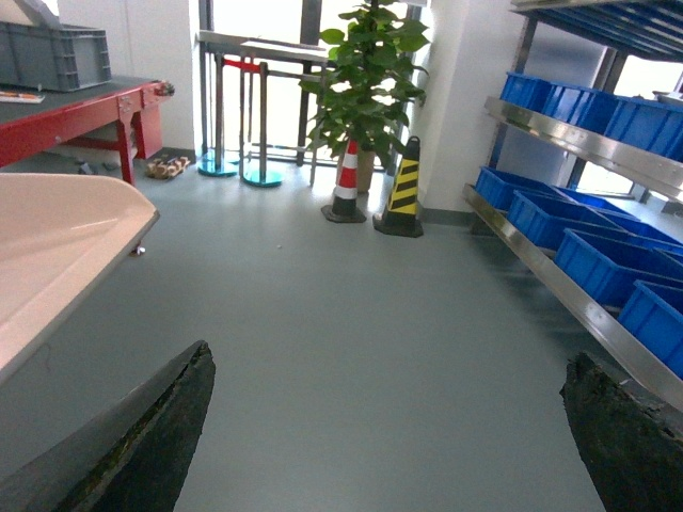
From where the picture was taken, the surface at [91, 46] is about 184.5 centimetres away.
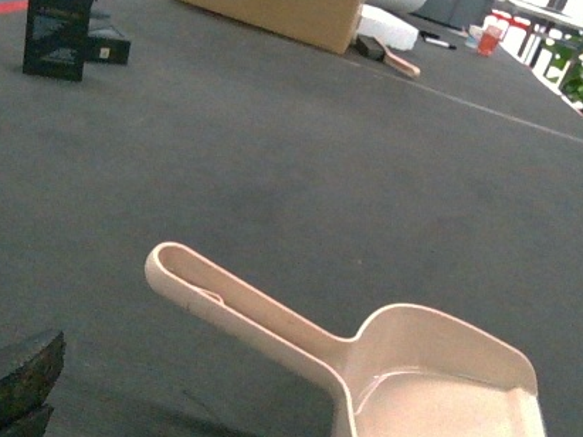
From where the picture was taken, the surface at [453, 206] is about 79.6 centimetres away.
